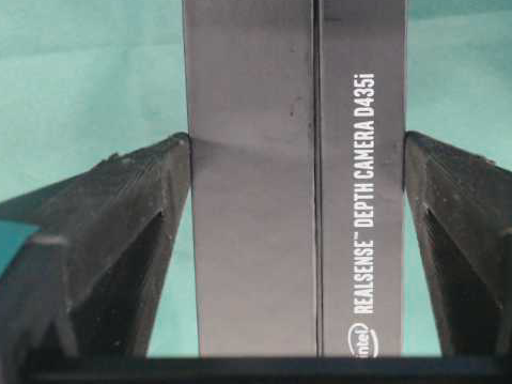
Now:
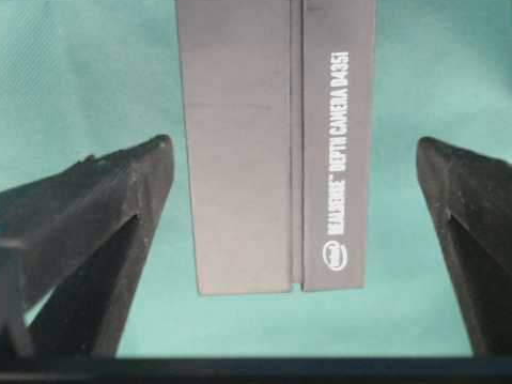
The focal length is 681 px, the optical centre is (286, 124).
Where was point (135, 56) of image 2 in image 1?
hidden
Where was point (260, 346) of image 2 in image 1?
out of view
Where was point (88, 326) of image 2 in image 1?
on the gripper
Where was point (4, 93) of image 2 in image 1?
[80, 135]
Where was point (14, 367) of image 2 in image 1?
on the gripper
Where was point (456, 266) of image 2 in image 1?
on the gripper
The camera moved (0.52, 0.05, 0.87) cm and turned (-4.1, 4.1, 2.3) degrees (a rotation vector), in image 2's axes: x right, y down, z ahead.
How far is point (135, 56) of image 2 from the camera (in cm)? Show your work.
Same point in image 1: hidden, so can't triangulate
Depth by eye ≈ 27.7 cm
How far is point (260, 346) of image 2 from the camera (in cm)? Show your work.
Same point in image 1: out of view, so can't triangulate
Depth by eye ≈ 35.2 cm
